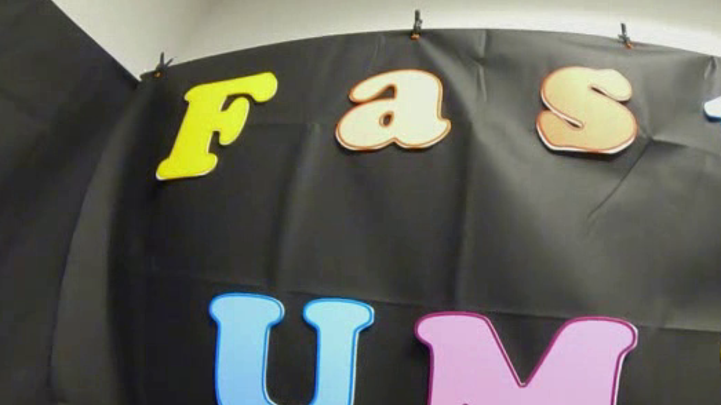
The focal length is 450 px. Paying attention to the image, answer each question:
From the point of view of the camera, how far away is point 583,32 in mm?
1018

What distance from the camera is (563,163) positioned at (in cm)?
77.4

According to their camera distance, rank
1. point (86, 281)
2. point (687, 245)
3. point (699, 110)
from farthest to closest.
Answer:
point (86, 281) → point (699, 110) → point (687, 245)

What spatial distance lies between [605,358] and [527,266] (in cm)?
21.8

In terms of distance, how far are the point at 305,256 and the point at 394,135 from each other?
1.085ft

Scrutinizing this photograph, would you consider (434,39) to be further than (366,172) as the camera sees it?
Yes

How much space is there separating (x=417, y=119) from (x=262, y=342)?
0.587 metres

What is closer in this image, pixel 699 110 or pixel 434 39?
pixel 699 110

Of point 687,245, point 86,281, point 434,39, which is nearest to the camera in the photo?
point 687,245

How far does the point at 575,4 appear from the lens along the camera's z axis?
3.606 feet

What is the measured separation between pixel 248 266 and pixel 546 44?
878 mm

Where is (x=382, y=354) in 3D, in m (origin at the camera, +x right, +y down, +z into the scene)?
(0.032, 0.284, 0.690)

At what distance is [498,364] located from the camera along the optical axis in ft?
2.024

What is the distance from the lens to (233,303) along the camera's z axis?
2.673 ft

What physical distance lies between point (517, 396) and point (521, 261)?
0.255 metres

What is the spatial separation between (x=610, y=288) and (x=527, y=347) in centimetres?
18.2

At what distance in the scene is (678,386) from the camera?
1.664ft

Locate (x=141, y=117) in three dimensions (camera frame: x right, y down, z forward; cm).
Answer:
(-60.5, -29.4, 110.6)

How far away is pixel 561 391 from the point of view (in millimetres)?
564

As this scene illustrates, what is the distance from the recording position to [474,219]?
75.7 cm

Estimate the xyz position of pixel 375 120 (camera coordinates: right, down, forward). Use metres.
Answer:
(0.027, -0.201, 0.939)

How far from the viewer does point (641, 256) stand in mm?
638

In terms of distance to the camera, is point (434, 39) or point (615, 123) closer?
point (615, 123)
